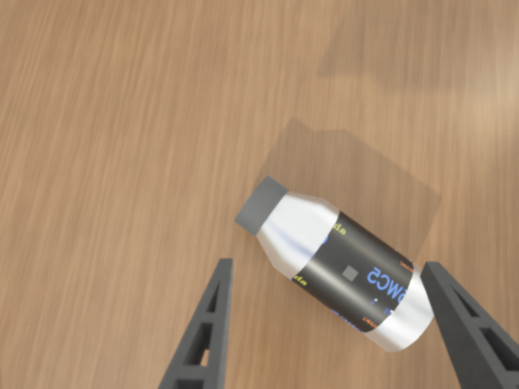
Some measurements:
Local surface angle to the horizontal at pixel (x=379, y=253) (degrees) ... 33 deg
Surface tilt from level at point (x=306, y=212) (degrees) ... 31 deg
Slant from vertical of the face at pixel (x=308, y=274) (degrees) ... 44 deg
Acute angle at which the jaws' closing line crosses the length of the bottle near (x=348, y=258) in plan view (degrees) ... 35 deg
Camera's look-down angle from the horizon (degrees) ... 78 deg
